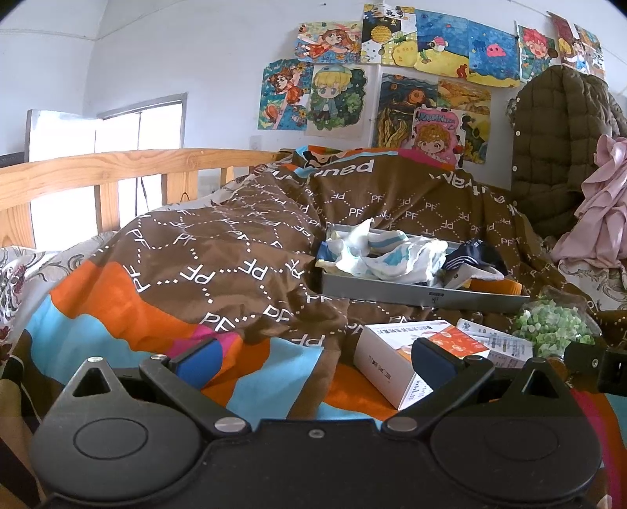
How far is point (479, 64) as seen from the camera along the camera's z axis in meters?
0.937

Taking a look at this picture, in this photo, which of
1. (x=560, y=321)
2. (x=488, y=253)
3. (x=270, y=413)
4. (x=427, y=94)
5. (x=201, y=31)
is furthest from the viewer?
(x=201, y=31)

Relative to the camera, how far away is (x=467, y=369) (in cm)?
8.4

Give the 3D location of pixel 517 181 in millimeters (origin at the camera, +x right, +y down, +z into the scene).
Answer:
(725, -322, 845)

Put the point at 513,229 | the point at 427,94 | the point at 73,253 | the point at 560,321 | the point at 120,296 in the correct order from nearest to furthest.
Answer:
the point at 120,296
the point at 73,253
the point at 560,321
the point at 513,229
the point at 427,94

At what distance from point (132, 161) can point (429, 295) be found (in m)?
0.561

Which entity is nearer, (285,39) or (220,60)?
(285,39)

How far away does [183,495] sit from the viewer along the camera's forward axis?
0.036 metres

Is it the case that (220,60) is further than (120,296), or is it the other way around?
(220,60)

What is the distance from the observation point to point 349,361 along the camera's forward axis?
0.274 metres

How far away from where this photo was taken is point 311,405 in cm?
18.2

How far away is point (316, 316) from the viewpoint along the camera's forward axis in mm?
325

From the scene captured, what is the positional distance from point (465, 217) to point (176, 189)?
0.730 meters

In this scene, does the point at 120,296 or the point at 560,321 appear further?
the point at 560,321

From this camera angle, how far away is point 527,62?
85.1cm

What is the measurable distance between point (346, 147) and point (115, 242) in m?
1.153

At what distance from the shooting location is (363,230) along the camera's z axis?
553mm

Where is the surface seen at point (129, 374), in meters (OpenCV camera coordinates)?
(-0.064, 0.036, 0.081)

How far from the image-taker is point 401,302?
1.352ft

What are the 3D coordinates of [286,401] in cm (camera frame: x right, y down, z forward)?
(-2.1, 9.0, 18.5)

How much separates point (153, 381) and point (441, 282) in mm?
431

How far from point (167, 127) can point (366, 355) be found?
176.3 cm

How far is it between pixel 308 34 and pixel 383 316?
1392 millimetres
